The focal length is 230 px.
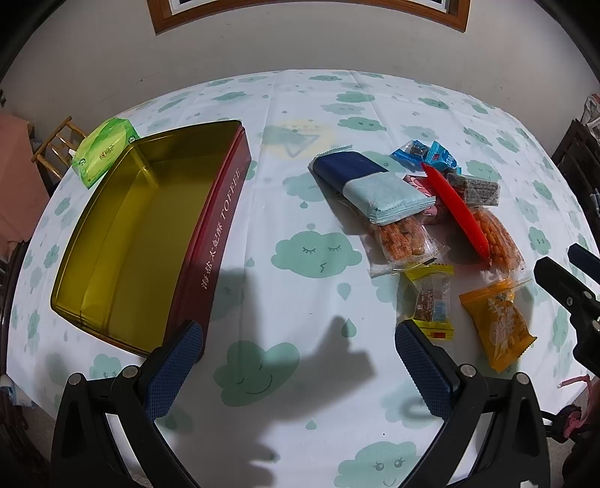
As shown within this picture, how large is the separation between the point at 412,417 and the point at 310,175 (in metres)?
0.240

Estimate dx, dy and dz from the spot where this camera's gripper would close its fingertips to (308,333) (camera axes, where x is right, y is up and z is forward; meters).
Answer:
(0.007, -0.021, 0.029)

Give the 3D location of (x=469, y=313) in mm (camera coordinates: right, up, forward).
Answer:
(146, -50, 155)

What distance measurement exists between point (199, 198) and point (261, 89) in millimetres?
288

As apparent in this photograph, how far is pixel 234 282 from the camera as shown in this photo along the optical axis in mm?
180

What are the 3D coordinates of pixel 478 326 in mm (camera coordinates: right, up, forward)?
(151, -60, 145)

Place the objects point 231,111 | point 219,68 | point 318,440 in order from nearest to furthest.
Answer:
point 318,440
point 231,111
point 219,68

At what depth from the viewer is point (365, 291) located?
0.172m

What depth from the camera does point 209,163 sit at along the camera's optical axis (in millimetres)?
249

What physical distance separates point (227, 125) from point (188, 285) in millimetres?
173

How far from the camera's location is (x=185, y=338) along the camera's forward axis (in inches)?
3.42

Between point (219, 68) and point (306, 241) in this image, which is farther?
point (219, 68)

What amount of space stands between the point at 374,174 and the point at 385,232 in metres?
0.055

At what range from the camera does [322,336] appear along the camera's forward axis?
0.158 meters

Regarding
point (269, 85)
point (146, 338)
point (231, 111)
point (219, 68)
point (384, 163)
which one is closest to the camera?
point (146, 338)

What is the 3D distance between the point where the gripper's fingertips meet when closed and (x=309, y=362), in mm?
45

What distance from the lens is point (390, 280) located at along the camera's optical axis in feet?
0.575

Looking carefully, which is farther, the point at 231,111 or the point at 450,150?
the point at 231,111

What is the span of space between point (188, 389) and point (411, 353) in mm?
156

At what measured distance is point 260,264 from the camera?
187 millimetres

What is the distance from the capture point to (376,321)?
0.527ft

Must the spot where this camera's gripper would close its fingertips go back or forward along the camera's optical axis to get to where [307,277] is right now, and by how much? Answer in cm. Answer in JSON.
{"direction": "forward", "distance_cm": 4.9}

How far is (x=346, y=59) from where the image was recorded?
68.5 centimetres

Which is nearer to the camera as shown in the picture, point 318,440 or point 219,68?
point 318,440

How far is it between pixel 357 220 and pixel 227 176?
121 millimetres

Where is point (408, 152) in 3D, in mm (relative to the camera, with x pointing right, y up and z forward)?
(129, 121, 232)

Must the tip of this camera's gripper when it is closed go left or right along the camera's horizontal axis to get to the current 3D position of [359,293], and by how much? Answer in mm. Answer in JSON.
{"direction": "right", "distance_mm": 47}
